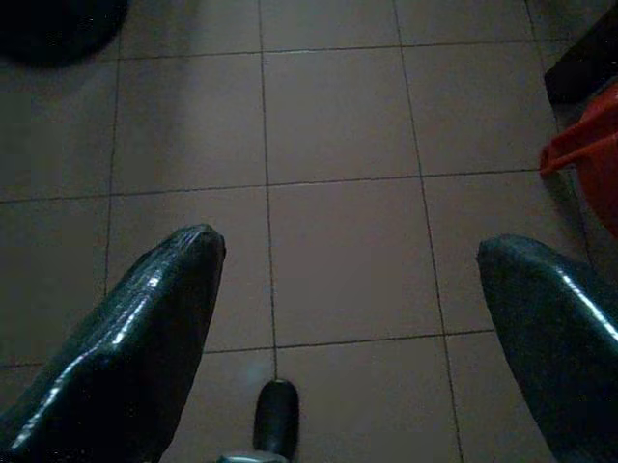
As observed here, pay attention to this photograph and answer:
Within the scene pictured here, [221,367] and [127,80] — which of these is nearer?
[221,367]

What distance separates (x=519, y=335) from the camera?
0.081 meters

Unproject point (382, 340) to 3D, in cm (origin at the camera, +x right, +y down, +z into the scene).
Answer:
(13.0, 19.9, 68.0)

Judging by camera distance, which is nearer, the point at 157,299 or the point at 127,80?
the point at 157,299

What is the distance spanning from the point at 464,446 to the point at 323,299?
1.087ft

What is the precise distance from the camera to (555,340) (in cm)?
6.9

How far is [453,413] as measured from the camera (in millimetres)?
653

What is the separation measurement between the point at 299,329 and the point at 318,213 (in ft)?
0.701

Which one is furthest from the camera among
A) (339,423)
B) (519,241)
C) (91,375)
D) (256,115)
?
(256,115)

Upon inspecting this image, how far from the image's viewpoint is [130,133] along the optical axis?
78.5 centimetres

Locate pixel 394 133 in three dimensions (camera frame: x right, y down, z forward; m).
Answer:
(0.177, -0.189, 0.804)

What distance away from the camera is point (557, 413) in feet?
0.229

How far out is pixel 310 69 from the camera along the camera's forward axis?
84.3 cm

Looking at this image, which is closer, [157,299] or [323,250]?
[157,299]

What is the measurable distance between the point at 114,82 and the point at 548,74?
920 millimetres

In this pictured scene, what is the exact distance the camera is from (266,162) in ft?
2.536

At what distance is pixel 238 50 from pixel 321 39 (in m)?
0.184

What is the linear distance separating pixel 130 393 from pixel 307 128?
77.3 cm

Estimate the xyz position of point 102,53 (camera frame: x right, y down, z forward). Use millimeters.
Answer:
(-443, -372, 849)

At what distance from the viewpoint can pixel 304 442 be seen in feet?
2.065

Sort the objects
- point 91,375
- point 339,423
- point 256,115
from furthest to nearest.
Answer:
point 256,115 → point 339,423 → point 91,375

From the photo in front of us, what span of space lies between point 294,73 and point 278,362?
582mm

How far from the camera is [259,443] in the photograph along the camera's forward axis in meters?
0.606
